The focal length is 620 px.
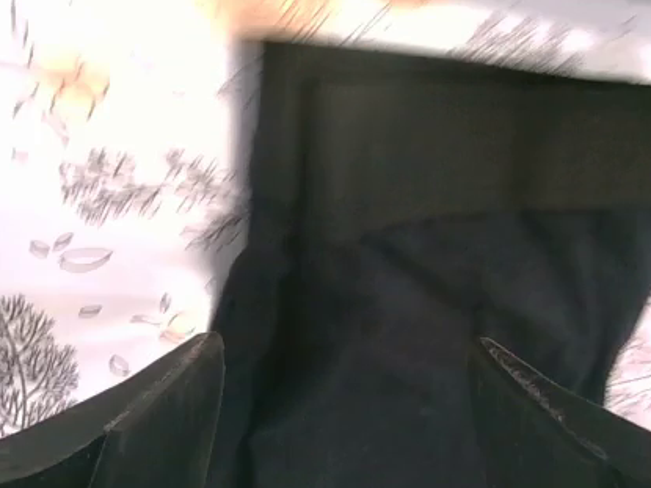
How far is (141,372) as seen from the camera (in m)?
0.116

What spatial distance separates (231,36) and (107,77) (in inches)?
1.17

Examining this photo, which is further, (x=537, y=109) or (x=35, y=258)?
(x=537, y=109)

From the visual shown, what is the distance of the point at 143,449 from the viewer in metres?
0.093

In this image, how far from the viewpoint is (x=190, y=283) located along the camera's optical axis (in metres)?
0.164

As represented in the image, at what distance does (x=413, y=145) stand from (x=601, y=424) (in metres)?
0.097

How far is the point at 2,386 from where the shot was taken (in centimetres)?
15.0

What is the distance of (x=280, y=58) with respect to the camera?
0.154 meters

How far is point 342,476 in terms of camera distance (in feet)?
0.667

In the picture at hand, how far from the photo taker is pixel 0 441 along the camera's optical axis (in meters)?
0.084

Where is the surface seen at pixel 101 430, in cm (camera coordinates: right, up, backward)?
(-3.2, -2.7, -8.7)

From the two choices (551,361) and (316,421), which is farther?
(551,361)

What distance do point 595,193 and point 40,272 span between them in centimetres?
16.4

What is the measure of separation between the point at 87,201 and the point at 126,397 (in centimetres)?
5.9

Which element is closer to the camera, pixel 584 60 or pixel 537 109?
pixel 537 109

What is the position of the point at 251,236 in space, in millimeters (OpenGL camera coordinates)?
(-19, 2, -165)

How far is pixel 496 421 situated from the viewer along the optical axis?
11.7cm

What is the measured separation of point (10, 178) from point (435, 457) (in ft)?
0.550

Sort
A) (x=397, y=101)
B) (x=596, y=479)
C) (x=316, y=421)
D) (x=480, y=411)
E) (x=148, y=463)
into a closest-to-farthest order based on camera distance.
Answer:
(x=596, y=479) → (x=148, y=463) → (x=480, y=411) → (x=397, y=101) → (x=316, y=421)

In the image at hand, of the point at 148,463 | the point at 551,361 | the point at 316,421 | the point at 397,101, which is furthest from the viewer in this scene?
the point at 551,361

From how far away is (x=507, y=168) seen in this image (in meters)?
0.182

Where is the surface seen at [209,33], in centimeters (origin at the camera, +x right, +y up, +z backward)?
(-2.6, 4.8, -14.4)

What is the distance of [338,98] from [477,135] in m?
0.045
